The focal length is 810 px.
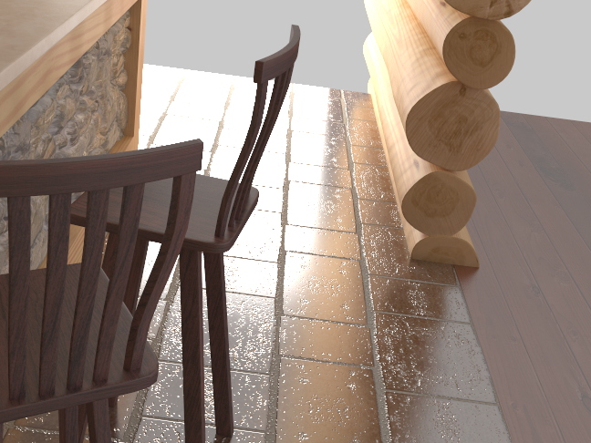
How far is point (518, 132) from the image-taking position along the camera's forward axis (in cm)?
582

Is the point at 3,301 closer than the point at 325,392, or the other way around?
the point at 3,301

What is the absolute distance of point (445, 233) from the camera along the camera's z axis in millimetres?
3805

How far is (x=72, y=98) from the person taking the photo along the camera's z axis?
3003mm

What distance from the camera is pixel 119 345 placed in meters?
1.53

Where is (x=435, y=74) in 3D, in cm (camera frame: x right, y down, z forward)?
(63, -66, 363)

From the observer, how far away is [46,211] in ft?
9.51

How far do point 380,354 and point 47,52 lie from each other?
5.40ft

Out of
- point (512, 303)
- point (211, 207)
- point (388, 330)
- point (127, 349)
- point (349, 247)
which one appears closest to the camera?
point (127, 349)

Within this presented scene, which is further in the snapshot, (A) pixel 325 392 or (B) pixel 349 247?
(B) pixel 349 247

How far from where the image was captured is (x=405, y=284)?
11.9 feet

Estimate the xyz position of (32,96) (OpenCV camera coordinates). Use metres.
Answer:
(-0.77, -0.37, 2.33)

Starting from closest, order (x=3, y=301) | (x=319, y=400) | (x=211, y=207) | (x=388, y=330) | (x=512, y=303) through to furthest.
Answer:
(x=3, y=301) < (x=211, y=207) < (x=319, y=400) < (x=388, y=330) < (x=512, y=303)

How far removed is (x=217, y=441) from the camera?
257 cm

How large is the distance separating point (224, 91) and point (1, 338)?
4.43 meters

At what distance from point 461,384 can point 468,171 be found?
2201mm

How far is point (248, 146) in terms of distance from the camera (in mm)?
1819

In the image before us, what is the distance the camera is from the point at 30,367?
1.43m

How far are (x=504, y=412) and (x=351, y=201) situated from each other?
1.69 meters

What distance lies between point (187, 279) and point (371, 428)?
100 centimetres

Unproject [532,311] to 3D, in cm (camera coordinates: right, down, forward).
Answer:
(103, 39, 358)

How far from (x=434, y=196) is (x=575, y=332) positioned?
0.83 m

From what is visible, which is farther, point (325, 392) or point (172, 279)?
point (172, 279)
